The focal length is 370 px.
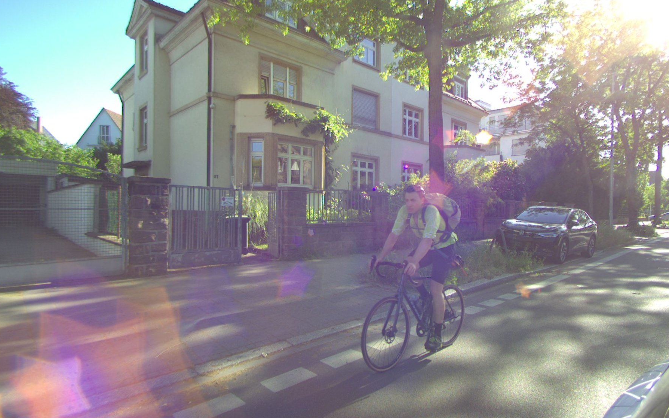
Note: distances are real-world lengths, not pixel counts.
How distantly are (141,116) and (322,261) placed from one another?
13264 millimetres

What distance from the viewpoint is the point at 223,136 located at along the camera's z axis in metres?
13.4

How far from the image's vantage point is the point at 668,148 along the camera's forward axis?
3270 cm

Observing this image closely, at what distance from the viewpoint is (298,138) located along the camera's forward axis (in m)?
14.1

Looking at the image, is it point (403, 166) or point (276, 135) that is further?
point (403, 166)

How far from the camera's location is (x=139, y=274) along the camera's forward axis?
6.90m

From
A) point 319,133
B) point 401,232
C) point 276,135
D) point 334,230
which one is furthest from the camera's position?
point 319,133

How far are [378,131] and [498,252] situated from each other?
10663 millimetres

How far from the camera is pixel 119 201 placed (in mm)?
8407

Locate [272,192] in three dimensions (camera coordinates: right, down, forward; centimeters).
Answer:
(-167, -42, 1001)

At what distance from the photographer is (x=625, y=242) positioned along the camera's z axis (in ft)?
54.0

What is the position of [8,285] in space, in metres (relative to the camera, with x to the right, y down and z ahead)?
(-5.17, 1.16, 5.93)

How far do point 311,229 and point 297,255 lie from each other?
0.80 m

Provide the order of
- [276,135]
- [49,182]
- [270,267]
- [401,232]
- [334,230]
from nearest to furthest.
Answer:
[401,232] < [270,267] < [334,230] < [276,135] < [49,182]

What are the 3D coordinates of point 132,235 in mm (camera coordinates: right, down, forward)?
(-3773, 478, 6961)

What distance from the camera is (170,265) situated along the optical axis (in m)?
7.49

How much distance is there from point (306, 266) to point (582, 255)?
377 inches

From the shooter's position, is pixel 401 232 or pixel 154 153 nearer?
pixel 401 232

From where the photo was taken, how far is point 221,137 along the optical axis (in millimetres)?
13315

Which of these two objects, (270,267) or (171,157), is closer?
(270,267)

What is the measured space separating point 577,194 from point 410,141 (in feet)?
47.0

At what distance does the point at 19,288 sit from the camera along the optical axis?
5.86 metres

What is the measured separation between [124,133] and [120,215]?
58.6 feet
